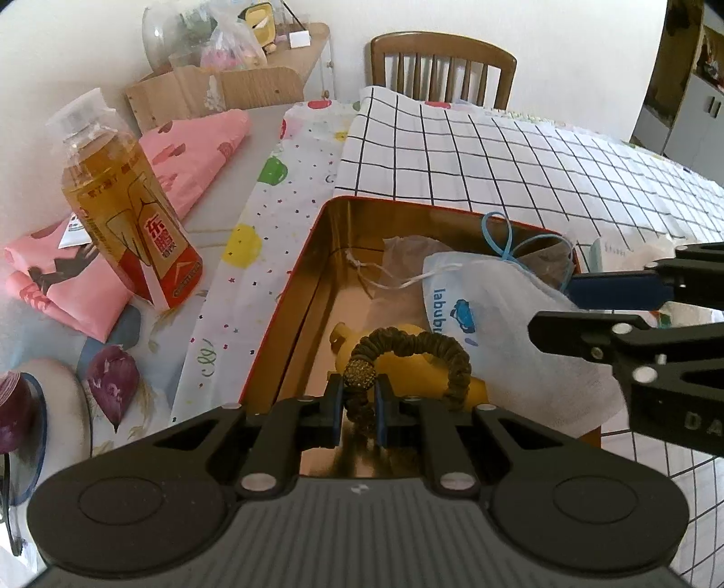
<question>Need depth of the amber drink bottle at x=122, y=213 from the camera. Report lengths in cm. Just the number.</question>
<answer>18.3</answer>
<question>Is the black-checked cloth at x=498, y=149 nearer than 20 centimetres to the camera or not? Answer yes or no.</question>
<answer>No</answer>
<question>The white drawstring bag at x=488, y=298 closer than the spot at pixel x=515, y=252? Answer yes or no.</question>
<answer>Yes</answer>
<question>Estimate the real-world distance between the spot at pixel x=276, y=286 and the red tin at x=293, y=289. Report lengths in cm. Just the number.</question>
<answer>7.7</answer>
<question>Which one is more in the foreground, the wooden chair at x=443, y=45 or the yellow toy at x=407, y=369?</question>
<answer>yellow toy</answer>
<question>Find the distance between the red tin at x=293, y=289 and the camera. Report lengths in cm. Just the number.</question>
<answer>20.4</answer>
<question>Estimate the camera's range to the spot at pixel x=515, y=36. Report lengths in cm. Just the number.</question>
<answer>80.2</answer>
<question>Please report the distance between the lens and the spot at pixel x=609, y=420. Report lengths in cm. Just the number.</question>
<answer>19.2</answer>
